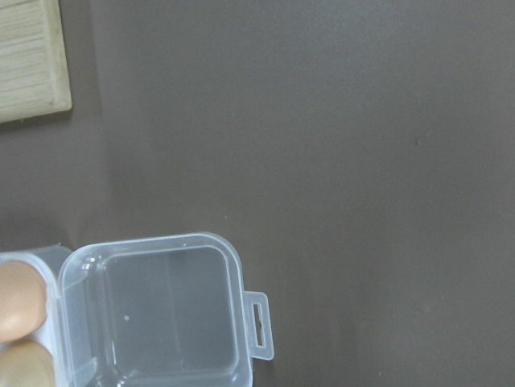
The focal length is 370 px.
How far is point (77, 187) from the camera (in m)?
0.24
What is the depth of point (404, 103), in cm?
21.1
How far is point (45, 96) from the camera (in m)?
0.23
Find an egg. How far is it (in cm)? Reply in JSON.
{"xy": [22, 284], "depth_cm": 20.3}
